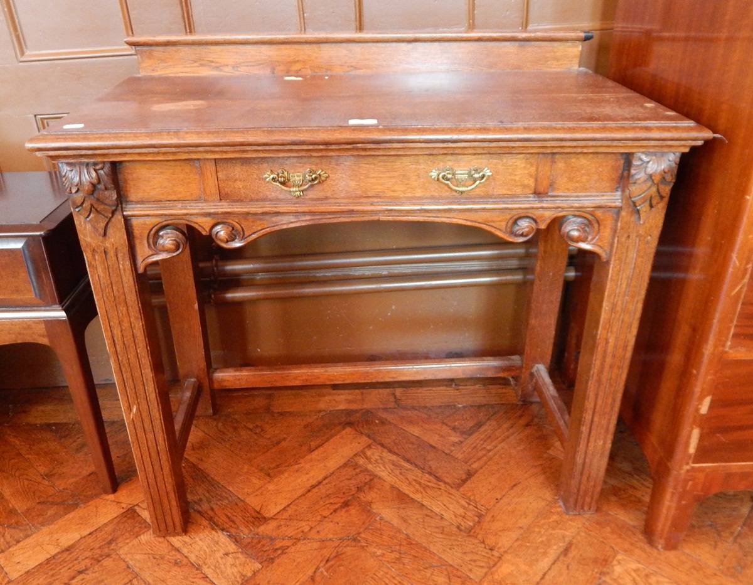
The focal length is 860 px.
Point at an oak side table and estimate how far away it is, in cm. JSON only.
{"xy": [365, 165], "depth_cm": 134.7}
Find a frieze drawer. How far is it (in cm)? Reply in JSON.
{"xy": [373, 177], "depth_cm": 135.7}
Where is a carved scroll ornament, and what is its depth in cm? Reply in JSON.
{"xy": [91, 191], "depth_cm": 133.1}
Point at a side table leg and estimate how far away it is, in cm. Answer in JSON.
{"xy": [130, 339], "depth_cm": 147.1}
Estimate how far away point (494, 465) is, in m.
1.850
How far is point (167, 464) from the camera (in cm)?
159.7
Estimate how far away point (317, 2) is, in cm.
177.4
